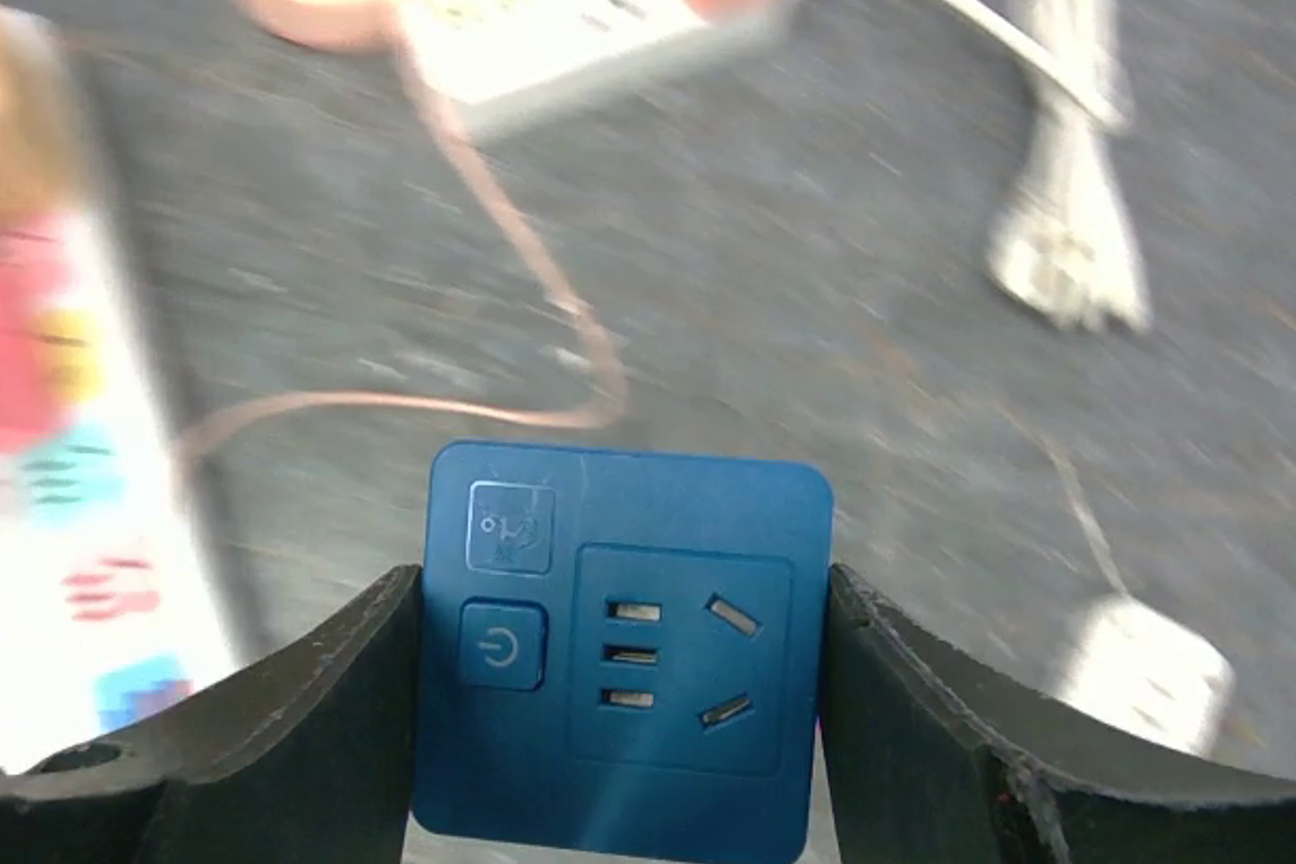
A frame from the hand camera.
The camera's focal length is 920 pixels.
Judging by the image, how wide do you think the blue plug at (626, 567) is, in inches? 2.2
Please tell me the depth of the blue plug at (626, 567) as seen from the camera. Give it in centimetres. 13.1
